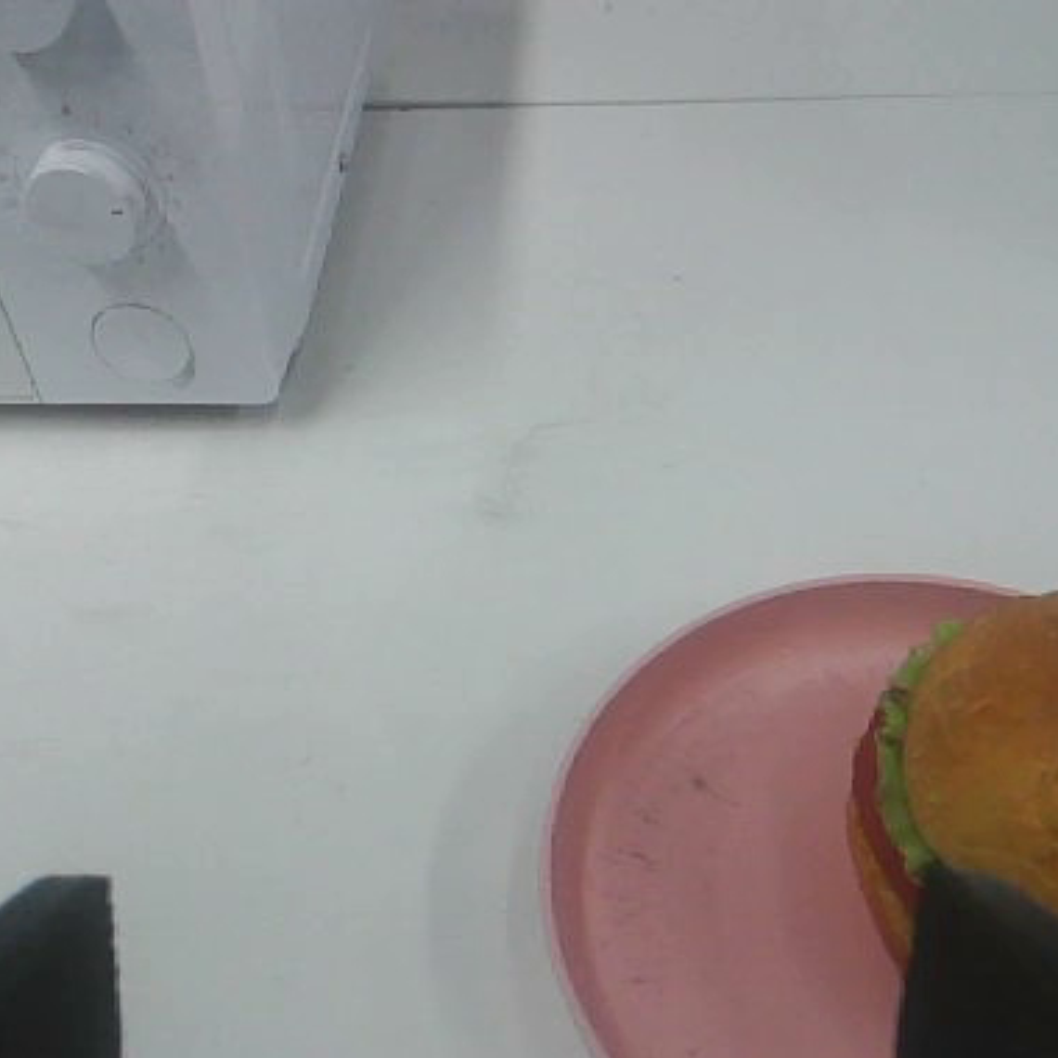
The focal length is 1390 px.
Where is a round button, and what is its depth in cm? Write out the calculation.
Location: (137, 341)
Edges: (93, 343), (190, 343)
Apparent size = 190 - 93 = 97 px
Actual size ~ 3.6 cm
Distance = focal length * actual size / apparent size = 1390 * 3.6 / 97 = 51.6 cm
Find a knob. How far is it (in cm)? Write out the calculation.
Location: (90, 201)
Edges: (64, 255), (117, 151)
Apparent size = sqrt((117 - 64)**2 + (255 - 151)**2) = 117 px
Actual size ~ 3.8 cm
Distance = focal length * actual size / apparent size = 1390 * 3.8 / 117 = 45.1 cm
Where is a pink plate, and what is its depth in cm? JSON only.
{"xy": [733, 981], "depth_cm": 37.5}
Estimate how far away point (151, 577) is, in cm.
49.3
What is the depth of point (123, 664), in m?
0.466
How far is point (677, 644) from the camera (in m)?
0.420
